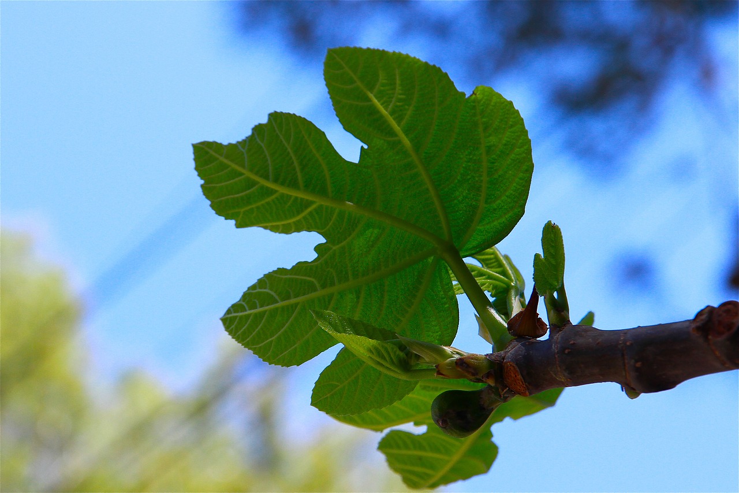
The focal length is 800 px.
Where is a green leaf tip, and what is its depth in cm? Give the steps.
Location: (552, 274)
Edges: (548, 222), (556, 326)
Span in pixels = √((556 - 548)² + (326 - 222)²) = 104 px
Physical span ≈ 2.6 cm
Depth = focal length · physical span / span in pixels = 800 · 2.6 / 104 = 20.0 cm
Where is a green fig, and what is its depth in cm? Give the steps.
Location: (462, 411)
Edges: (433, 419), (499, 400)
Span in pixels = √((499 - 433)² + (419 - 400)²) = 69 px
Physical span ≈ 1.7 cm
Depth = focal length · physical span / span in pixels = 800 · 1.7 / 69 = 19.7 cm
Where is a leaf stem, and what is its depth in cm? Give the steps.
Location: (472, 289)
Edges: (444, 247), (503, 330)
Span in pixels = √((503 - 444)² + (330 - 247)²) = 102 px
Physical span ≈ 2.8 cm
Depth = focal length · physical span / span in pixels = 800 · 2.8 / 102 = 22.0 cm
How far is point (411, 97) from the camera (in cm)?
21.2
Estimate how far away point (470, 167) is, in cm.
21.7
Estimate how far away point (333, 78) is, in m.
0.212
